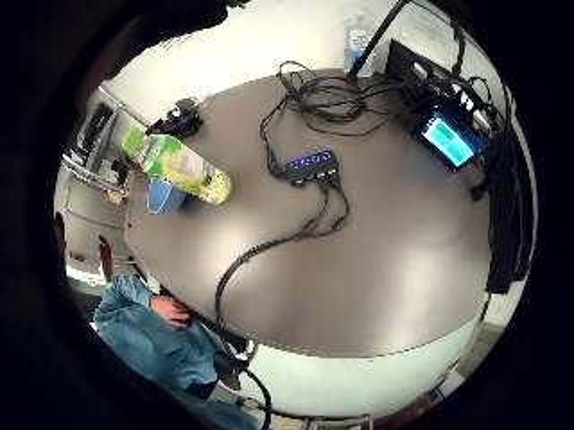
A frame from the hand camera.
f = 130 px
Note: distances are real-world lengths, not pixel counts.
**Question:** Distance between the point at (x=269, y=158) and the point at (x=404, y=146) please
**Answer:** about 26.3 centimeters

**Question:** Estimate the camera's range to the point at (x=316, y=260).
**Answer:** about 19.4 centimeters

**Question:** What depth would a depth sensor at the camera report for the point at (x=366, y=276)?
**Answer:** about 17.0 centimeters

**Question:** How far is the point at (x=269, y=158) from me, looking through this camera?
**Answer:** about 23.5 centimeters

